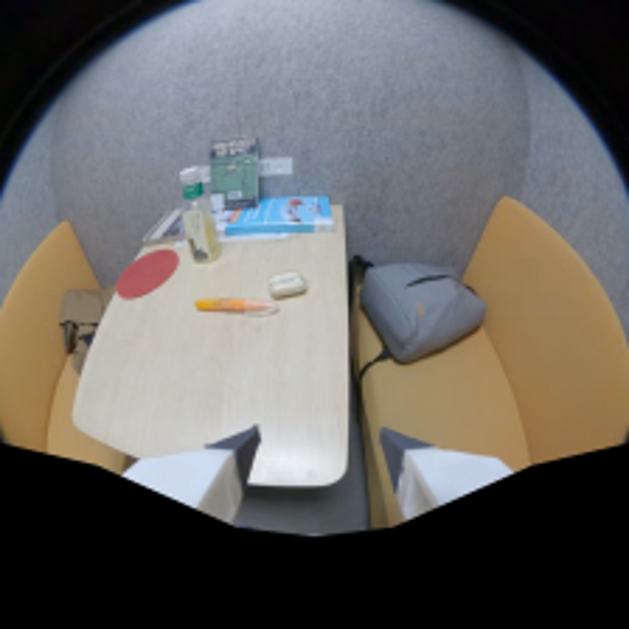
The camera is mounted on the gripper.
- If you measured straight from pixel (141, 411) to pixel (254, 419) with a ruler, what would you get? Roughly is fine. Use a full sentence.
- In the real scene, pixel (141, 411) and pixel (254, 419) are separated by 16 centimeters, point to point.
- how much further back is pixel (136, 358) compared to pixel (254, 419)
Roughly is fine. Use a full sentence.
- Pixel (136, 358) sits deeper in the scene than pixel (254, 419), by 4 centimeters.
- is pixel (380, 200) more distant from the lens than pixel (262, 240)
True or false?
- True
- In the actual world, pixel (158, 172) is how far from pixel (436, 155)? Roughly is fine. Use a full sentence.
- distance from pixel (158, 172) to pixel (436, 155) is roughly 83 centimeters
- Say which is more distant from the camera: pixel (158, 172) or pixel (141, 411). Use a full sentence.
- For pixel (158, 172) versus pixel (141, 411), the deeper object is pixel (158, 172).
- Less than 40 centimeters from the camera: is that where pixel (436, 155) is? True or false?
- False
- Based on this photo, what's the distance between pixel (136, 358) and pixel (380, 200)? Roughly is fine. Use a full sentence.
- As the crow flies, pixel (136, 358) to pixel (380, 200) is 73 centimeters.
